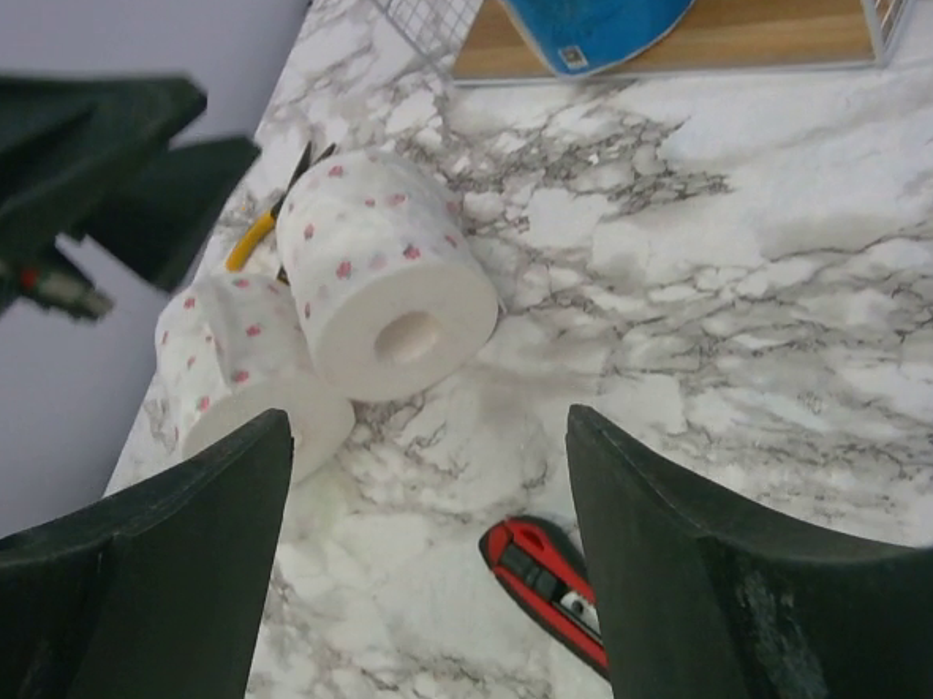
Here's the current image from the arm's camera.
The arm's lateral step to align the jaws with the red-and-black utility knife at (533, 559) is 1.8 inches to the right.
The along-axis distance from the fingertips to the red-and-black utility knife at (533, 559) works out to 1.2 inches.
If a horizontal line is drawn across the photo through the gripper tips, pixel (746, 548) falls below it.
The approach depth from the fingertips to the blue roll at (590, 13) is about 10.8 inches.
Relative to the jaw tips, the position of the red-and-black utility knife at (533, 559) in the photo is lower.
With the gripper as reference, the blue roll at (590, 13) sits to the right.
